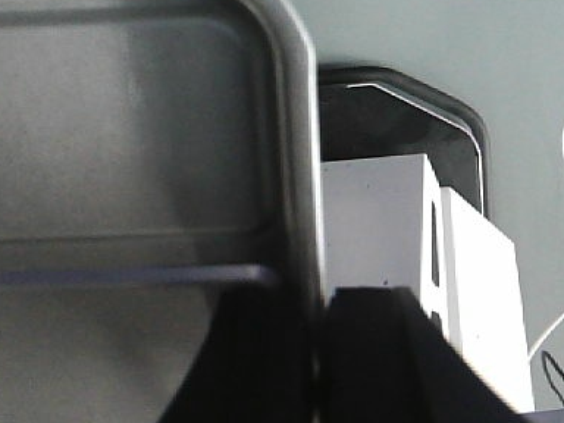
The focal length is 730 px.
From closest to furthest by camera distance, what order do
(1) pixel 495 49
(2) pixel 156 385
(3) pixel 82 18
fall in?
1. (3) pixel 82 18
2. (2) pixel 156 385
3. (1) pixel 495 49

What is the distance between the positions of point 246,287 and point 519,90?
2.870 ft

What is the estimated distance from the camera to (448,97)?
105.6cm

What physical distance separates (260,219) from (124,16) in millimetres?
42

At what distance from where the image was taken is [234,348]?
98 mm

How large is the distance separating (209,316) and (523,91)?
0.87m

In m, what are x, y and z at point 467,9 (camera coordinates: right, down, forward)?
(0.233, -0.253, 0.883)

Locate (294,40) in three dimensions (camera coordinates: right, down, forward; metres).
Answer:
(0.002, -0.027, 0.111)

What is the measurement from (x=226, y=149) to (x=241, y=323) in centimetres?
3.5

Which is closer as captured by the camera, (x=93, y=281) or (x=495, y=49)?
(x=93, y=281)

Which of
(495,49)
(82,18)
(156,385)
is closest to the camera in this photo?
(82,18)

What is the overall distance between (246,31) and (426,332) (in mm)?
53

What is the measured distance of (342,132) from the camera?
1.00 metres

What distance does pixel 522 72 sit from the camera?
0.91 metres

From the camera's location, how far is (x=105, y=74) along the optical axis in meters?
0.12

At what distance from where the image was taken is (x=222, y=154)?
0.13m

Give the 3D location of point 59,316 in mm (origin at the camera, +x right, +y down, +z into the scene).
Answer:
(-43, 20, 144)

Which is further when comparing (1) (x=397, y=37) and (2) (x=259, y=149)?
(1) (x=397, y=37)

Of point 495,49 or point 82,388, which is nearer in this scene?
point 82,388

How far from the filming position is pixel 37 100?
12.9 cm

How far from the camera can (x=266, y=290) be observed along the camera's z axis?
0.389ft

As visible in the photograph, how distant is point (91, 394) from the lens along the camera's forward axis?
5.99 inches

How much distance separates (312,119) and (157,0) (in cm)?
3.1
